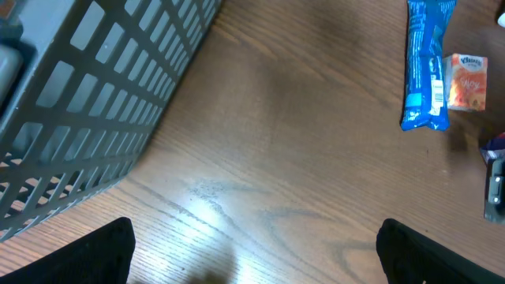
If you counted objects on each side of the photo's vertical midline, which side's count, left or right, would leave out the small orange packet @ (465, 82)?
left
For a grab at the centre of this view, which way would the grab be too far relative to the blue packet @ (426, 72), right or left?
left
